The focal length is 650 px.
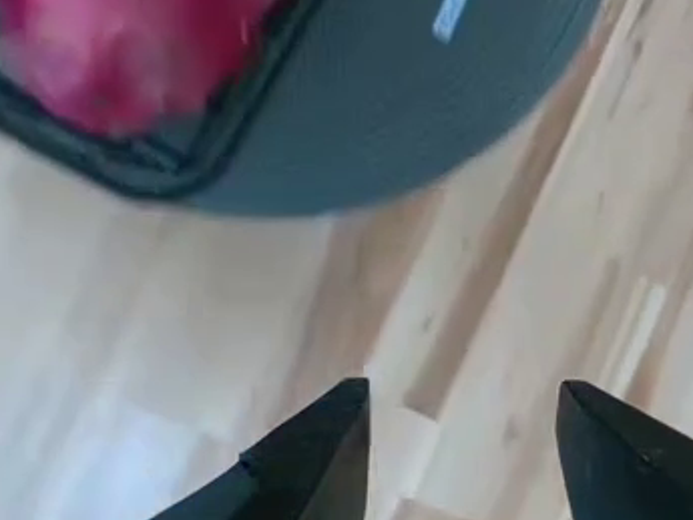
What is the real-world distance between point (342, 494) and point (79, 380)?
25.5 centimetres

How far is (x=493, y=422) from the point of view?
321 mm

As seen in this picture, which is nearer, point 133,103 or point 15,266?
point 133,103

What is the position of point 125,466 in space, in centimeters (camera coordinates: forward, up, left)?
(30.4, -9.5, 10.0)

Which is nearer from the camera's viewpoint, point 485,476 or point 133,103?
point 133,103

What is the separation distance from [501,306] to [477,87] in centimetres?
11.0

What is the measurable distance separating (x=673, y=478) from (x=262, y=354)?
25.8 cm

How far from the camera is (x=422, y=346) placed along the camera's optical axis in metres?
0.319

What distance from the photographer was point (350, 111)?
1.047ft

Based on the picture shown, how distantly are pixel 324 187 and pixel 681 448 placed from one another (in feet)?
0.834

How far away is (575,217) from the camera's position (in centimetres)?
32.9

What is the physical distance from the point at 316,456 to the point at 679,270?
0.318 metres

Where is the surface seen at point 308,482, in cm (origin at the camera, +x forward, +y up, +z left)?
(6.9, -2.4, 0.4)

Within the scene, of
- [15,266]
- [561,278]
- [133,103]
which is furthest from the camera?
[561,278]

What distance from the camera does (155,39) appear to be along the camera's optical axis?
231 mm

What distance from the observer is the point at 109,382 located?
30.5 centimetres

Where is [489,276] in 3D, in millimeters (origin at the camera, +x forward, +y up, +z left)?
(324, -8, -72)

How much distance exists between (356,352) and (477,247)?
8.0 cm

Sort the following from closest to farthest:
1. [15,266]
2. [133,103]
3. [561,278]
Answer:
[133,103] → [15,266] → [561,278]

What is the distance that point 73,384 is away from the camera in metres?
0.303

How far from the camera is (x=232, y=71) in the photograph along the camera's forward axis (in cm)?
26.5

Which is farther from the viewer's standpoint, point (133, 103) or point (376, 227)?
point (376, 227)

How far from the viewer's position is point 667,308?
1.090ft
